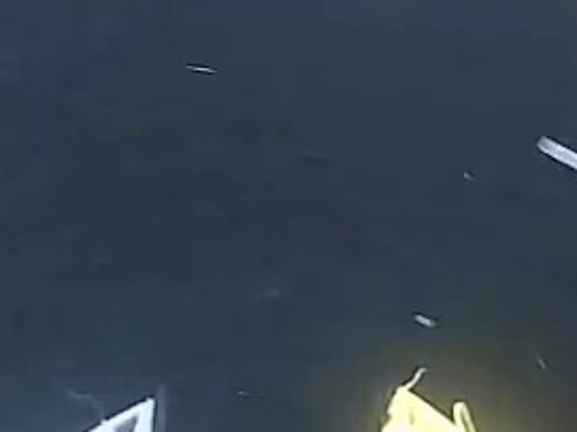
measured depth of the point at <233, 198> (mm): 250
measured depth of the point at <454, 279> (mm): 237
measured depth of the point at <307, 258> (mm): 238
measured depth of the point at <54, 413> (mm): 204
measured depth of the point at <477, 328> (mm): 227
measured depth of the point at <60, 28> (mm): 292
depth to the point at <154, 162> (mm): 256
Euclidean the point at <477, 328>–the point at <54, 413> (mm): 99
